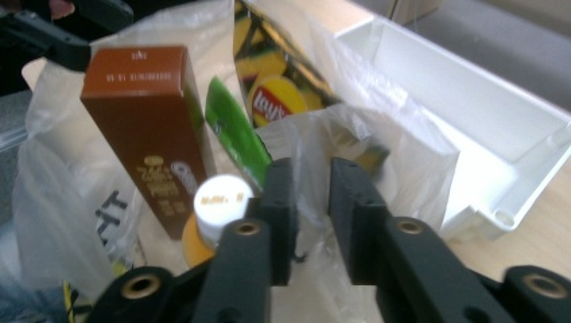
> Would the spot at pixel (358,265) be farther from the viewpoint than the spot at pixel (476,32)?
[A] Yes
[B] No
B
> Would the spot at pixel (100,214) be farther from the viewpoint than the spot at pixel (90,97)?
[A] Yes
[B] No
A
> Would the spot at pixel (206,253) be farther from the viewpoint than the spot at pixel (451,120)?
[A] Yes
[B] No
B
